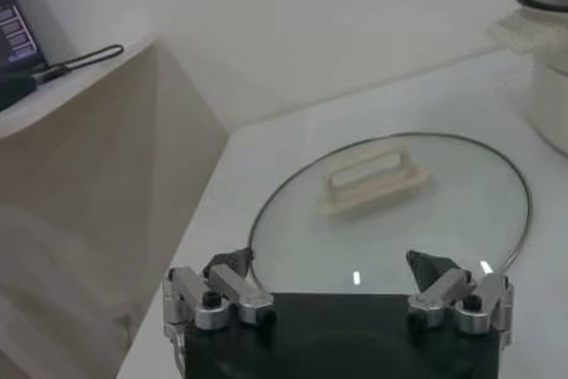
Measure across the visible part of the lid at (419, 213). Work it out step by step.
Physical size ≈ 27.8 cm
Edge pixels: (260, 213), (531, 213)
Size in the image = 531 - 260 = 271 px
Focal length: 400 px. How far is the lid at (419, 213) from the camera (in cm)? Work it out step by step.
Depth = focal length × physical size / size in the image = 400 × 27.8 / 271 = 41.0 cm
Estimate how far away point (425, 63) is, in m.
0.67
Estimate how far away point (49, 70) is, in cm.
54.5
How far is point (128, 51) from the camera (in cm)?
59.2
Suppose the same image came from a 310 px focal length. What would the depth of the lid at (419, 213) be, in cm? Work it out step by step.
Depth = focal length × physical size / size in the image = 310 × 27.8 / 271 = 31.8 cm
